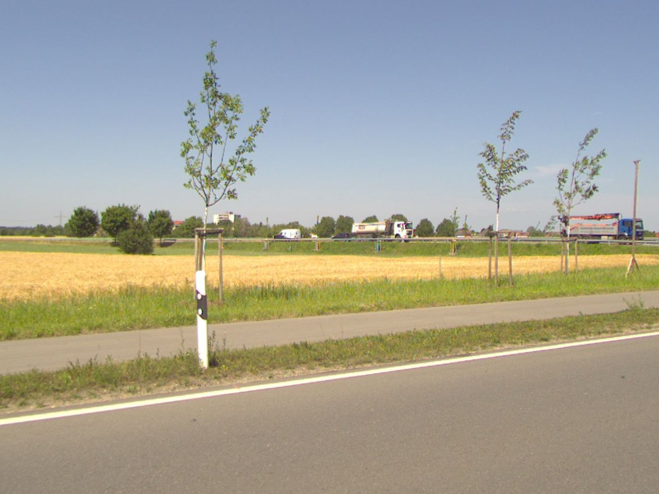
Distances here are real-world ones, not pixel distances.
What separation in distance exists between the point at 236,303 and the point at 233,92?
4.91m

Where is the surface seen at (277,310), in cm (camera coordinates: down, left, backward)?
(129, 114, -1264)

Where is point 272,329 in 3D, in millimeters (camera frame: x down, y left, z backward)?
(1344, 989, -10110)

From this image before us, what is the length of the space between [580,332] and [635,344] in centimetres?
80

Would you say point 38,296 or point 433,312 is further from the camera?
point 38,296

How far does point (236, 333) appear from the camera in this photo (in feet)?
31.6

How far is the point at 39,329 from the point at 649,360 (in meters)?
9.01

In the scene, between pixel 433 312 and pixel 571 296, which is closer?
pixel 433 312

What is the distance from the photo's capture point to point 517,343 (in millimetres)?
7753

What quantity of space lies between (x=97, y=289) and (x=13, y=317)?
9.10 ft

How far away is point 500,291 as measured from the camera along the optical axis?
16.9 m

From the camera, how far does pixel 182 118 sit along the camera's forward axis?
1356cm

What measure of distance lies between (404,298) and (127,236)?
6590 centimetres

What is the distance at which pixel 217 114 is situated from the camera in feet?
45.8

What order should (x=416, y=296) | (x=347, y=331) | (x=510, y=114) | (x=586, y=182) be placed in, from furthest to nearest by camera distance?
1. (x=586, y=182)
2. (x=510, y=114)
3. (x=416, y=296)
4. (x=347, y=331)

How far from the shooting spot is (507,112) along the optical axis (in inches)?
777

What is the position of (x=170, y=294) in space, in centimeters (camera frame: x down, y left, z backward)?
(115, 402, -1463)

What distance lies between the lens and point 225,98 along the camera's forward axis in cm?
1385

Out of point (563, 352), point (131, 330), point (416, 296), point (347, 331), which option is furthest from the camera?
point (416, 296)

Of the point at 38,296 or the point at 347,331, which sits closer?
the point at 347,331

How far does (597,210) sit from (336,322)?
75.5m

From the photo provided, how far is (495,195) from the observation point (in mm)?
19766

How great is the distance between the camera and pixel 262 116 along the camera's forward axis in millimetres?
14124
